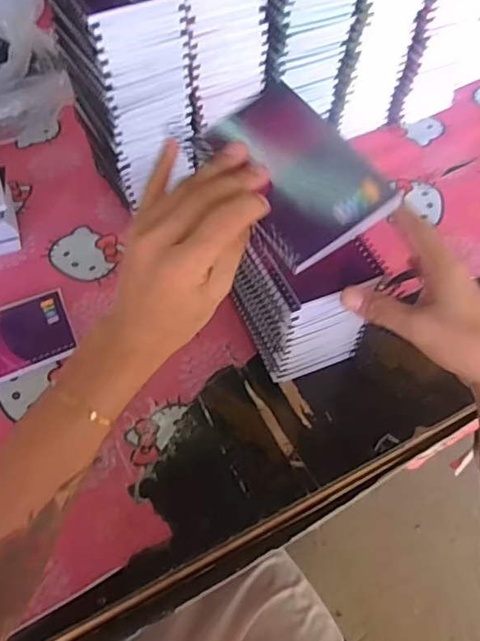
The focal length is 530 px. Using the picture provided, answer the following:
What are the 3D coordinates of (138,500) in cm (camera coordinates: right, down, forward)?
(-8.9, 15.6, 46.8)

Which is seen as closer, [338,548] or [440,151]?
[440,151]

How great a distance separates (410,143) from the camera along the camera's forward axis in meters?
0.727

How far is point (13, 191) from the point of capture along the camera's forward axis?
2.177 ft

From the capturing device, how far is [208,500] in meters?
0.470

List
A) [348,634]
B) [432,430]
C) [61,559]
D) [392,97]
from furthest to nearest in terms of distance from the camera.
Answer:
[348,634] > [392,97] > [432,430] > [61,559]

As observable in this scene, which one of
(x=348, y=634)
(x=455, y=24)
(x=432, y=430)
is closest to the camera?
(x=432, y=430)

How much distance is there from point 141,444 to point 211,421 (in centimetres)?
6.8

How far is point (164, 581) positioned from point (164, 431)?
12.4 centimetres

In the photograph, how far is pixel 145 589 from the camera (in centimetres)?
44.0

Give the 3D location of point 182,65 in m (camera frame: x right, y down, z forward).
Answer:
(-0.056, -0.250, 0.505)

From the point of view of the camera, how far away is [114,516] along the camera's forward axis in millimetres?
461

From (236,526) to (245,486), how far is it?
3.4 centimetres

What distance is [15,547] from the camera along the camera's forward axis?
12.16 inches

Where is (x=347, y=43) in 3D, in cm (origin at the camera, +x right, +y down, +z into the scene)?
(12.3, -31.8, 59.5)

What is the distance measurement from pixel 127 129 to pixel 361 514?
1.096 meters

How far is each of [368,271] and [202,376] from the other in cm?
19.6

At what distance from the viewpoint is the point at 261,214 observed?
32.1 centimetres

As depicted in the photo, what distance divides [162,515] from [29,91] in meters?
0.567

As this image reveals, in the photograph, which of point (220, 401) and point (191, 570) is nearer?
point (191, 570)

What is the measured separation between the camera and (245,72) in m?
0.569

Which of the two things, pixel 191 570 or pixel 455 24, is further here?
pixel 455 24

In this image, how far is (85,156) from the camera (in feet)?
2.323
